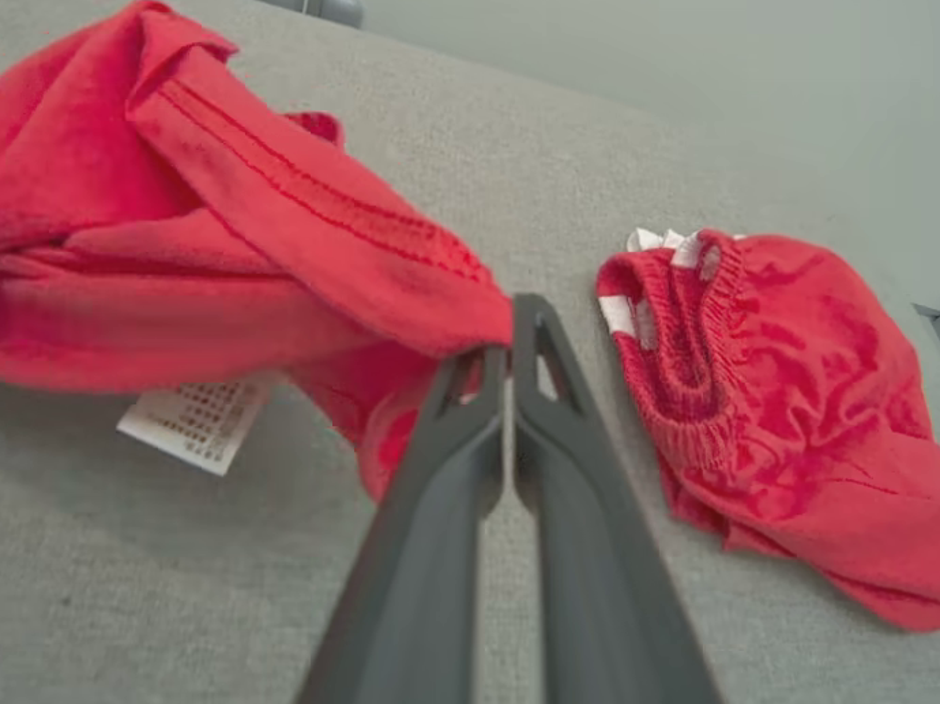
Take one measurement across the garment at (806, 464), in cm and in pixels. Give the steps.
Real span ~ 16.0 cm
Opposite edges: (706, 231), (868, 606)
Span in the image = sqrt((868 - 706)**2 + (606 - 231)**2) = 408 px
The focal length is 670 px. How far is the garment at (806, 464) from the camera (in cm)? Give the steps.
Distance from the camera = focal length * real span / span in the image = 670 * 16.0 / 408 = 26.3 cm
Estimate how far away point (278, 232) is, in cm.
11.8
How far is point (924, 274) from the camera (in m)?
0.961
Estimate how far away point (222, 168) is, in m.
0.127
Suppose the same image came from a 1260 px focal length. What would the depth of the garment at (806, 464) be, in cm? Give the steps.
Distance from the camera = focal length * real span / span in the image = 1260 * 16.0 / 408 = 49.4 cm
